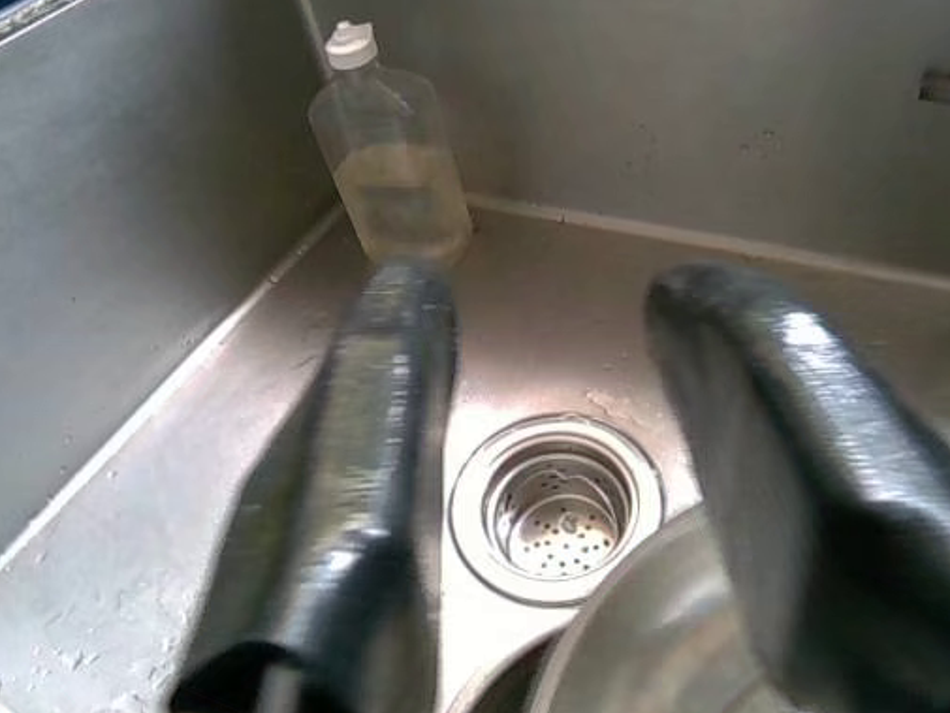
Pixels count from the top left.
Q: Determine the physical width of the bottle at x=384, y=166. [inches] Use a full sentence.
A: A gripper closing on the bottle at x=384, y=166 needs an opening of about 3.2 in.
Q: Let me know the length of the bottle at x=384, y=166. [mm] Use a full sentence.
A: In the real world, the longest dimension of the bottle at x=384, y=166 is about 164 mm.
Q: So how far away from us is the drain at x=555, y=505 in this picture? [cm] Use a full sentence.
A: The camera sees the drain at x=555, y=505 at a depth of 39.7 cm.
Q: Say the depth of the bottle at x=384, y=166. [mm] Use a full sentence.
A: The z-distance from the camera to the bottle at x=384, y=166 is 481 mm.
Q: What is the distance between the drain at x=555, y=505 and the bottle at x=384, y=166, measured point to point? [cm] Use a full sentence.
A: Between the drain at x=555, y=505 and the bottle at x=384, y=166, the distance is 23.3 cm.
